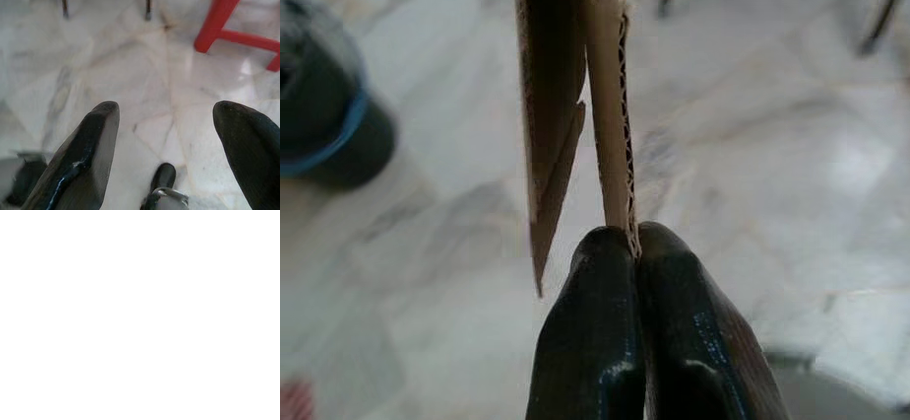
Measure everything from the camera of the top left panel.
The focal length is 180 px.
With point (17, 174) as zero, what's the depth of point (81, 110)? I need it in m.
0.474 m
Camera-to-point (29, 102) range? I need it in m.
0.832 m
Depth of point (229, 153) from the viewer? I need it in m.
0.084 m
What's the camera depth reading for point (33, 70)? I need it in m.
0.873 m
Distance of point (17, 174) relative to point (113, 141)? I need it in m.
0.299 m
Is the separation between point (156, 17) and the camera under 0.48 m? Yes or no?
no
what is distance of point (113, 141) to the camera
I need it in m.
0.092 m
